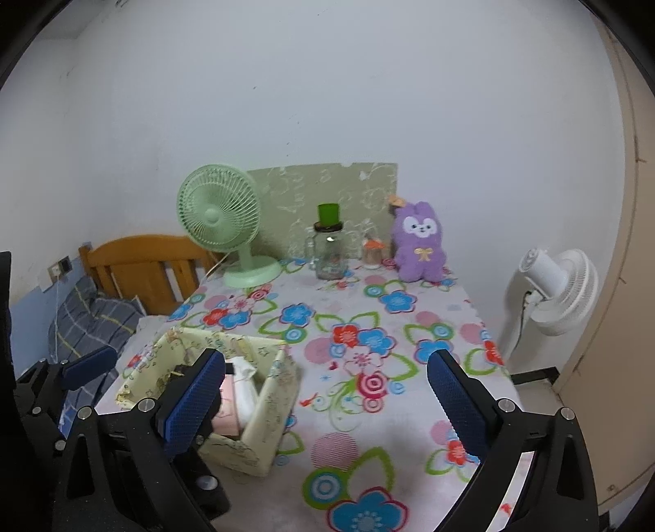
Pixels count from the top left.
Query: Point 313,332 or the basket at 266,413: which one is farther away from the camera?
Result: point 313,332
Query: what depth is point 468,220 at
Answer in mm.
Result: about 663 mm
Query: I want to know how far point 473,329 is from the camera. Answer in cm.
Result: about 43.5 cm
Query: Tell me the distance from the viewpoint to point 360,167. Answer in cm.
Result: about 64.5 cm
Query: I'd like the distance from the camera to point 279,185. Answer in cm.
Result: about 69.4 cm
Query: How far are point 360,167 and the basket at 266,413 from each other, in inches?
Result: about 24.8 in
